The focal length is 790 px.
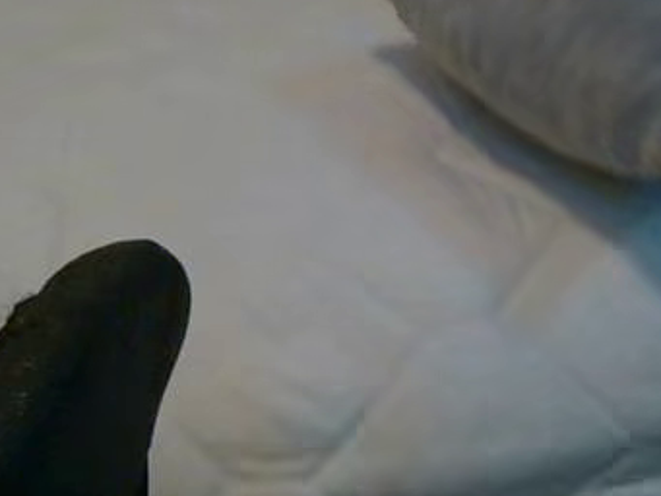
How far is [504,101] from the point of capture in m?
0.419

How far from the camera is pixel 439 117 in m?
0.499

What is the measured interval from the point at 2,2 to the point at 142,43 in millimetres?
166

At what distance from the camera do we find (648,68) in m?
0.341

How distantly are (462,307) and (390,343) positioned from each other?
4.1 centimetres

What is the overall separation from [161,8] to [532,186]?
14.62 inches

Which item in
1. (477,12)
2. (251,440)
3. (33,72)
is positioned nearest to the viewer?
(251,440)

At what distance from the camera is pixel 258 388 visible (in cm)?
35.6

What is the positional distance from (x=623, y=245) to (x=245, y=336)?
0.197 metres

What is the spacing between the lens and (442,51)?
45.5cm

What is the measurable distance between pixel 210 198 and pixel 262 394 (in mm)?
138

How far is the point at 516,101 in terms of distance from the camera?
16.04 inches

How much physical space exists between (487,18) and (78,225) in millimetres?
248

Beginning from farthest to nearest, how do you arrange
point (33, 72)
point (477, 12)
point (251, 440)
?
point (33, 72) → point (477, 12) → point (251, 440)

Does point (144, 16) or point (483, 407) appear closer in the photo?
point (483, 407)

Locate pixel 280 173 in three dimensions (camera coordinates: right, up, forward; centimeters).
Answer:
(-2.9, 4.3, 46.6)

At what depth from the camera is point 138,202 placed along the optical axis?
0.454 m

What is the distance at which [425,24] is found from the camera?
46.4 cm

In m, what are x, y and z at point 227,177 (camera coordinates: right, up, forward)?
(-0.060, 0.041, 0.466)

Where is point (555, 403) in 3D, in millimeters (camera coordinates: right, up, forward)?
(101, -71, 354)

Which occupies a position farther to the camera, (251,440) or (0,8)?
(0,8)

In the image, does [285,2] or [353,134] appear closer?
[353,134]

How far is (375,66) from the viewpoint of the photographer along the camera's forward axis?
21.87 inches
